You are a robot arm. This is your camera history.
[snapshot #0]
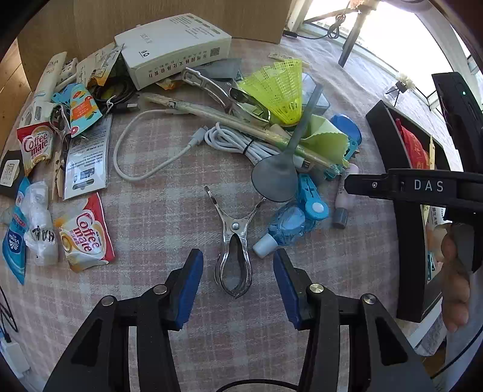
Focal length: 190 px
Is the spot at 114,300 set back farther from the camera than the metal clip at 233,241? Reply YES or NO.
NO
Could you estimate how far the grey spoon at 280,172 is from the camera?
approximately 13.3 centimetres
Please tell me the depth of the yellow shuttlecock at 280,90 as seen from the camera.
approximately 13.1 centimetres
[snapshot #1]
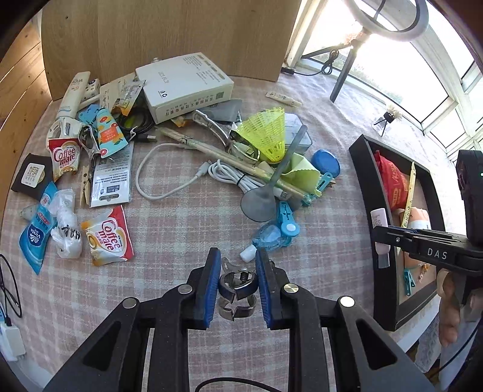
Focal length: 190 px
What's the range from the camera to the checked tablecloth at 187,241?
approximately 18.9 centimetres
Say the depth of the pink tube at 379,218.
approximately 17.4 centimetres
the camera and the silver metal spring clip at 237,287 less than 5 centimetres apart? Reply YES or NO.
NO
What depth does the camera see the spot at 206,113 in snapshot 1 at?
approximately 22.6 centimetres
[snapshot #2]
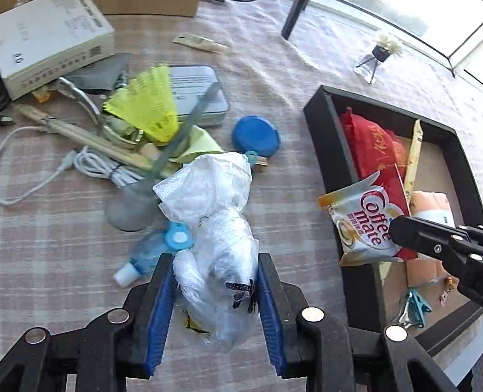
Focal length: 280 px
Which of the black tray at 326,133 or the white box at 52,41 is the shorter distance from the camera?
the white box
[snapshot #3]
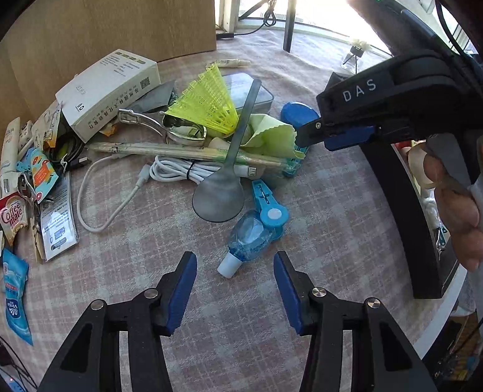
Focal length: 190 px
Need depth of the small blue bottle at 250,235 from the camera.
approximately 13.8 centimetres
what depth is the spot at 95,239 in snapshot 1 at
approximately 15.7 centimetres
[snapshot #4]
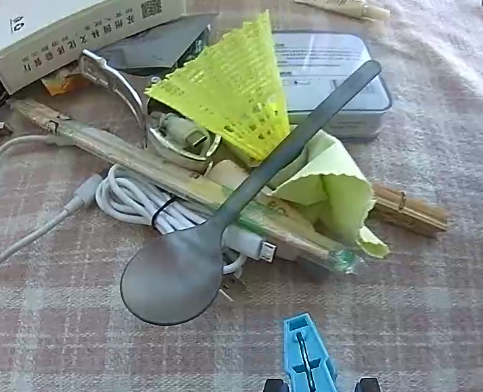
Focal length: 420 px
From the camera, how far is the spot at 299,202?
approximately 16.2 centimetres
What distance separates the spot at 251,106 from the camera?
approximately 16.7 centimetres
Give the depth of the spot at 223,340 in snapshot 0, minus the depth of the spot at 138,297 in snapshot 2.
3.7 centimetres
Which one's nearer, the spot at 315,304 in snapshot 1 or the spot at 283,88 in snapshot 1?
the spot at 315,304 in snapshot 1
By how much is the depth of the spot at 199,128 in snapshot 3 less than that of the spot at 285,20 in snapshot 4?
11.3 centimetres
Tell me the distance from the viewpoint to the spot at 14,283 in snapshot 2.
approximately 16.2 centimetres
